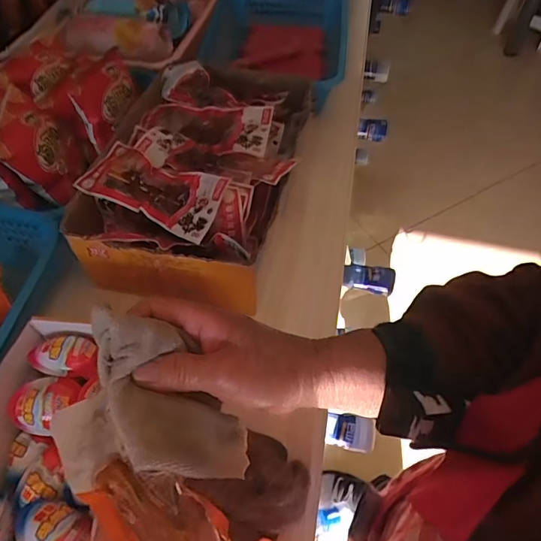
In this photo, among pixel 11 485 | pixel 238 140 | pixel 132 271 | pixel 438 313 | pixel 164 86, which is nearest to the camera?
pixel 438 313

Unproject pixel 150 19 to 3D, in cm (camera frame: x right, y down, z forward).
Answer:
(-20.8, -43.4, 77.7)

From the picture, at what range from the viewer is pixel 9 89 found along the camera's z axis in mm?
607

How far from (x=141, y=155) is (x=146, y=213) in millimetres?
90

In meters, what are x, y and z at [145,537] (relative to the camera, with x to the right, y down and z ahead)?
(-0.072, 0.153, 0.257)

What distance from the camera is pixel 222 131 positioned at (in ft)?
2.041

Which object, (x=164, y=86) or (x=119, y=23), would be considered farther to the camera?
(x=119, y=23)

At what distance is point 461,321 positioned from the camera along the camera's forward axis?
1.077ft

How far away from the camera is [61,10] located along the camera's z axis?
826mm

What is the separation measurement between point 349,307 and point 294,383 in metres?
1.131

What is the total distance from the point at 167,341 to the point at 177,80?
0.507 meters

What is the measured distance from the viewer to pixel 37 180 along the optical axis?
0.595 meters

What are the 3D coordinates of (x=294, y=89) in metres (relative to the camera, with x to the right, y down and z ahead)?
(0.038, -0.279, 0.690)

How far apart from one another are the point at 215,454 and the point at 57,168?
0.492 meters

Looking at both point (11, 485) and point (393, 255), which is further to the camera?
point (393, 255)

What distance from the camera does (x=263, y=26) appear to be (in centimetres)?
91.7

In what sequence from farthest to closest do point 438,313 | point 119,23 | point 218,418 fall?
point 119,23 → point 438,313 → point 218,418

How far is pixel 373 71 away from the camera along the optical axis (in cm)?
129.9

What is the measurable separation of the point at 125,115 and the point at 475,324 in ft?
1.848

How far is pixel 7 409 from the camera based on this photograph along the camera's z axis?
436mm

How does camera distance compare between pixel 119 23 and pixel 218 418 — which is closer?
pixel 218 418

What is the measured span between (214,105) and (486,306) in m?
0.477

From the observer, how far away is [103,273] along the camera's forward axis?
54.5cm
